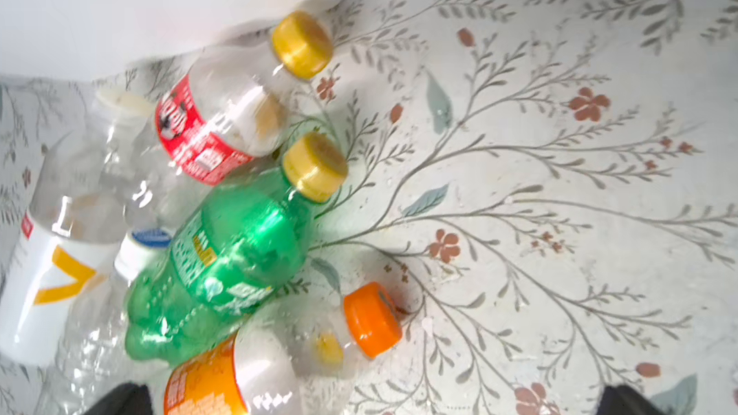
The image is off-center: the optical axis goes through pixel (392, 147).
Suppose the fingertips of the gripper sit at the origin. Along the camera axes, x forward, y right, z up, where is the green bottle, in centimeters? (12.8, -6.3, 0.5)
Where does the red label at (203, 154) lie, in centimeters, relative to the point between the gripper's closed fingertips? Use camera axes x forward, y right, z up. (14.5, -8.8, 4.6)
